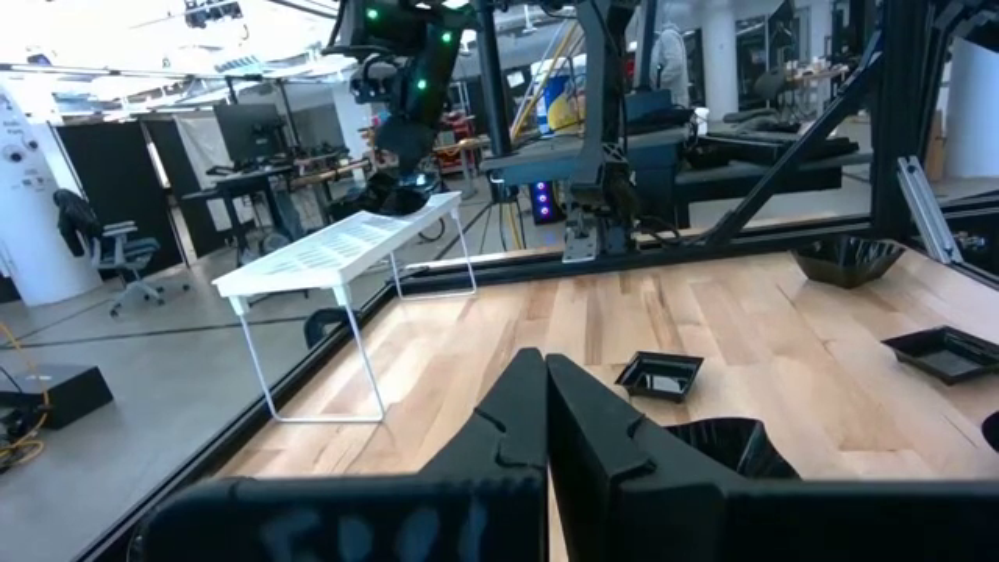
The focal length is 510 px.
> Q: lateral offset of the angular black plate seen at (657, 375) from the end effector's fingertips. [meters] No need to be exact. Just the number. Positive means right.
0.12
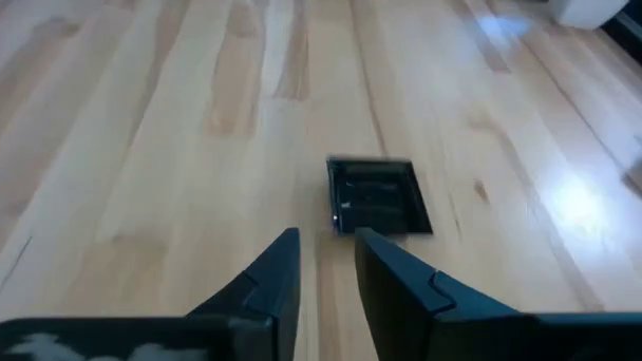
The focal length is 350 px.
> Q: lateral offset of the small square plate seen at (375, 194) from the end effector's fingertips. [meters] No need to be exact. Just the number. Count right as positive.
0.04
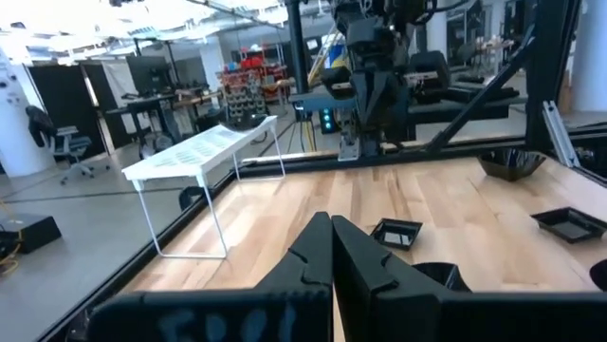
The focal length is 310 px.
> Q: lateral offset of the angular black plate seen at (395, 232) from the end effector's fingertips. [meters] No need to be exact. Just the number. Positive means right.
0.11
